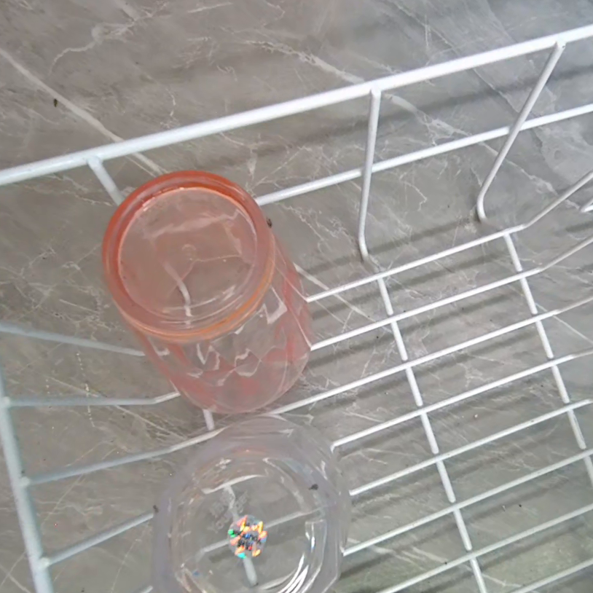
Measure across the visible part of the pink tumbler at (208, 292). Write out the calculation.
Physical span ≈ 5.9 cm
Edges: (139, 338), (280, 245)
Span in the image = sqrt((280 - 139)^2 + (338 - 245)^2) = 169 px
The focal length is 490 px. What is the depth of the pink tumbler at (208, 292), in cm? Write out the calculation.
Depth = focal length * physical span / span in the image = 490 * 5.9 / 169 = 17.1 cm
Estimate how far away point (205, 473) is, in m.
0.172
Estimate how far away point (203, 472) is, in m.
0.172
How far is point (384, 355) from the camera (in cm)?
29.7
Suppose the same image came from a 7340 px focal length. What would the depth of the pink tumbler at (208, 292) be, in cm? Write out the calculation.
Depth = focal length * physical span / span in the image = 7340 * 5.9 / 169 = 256.2 cm
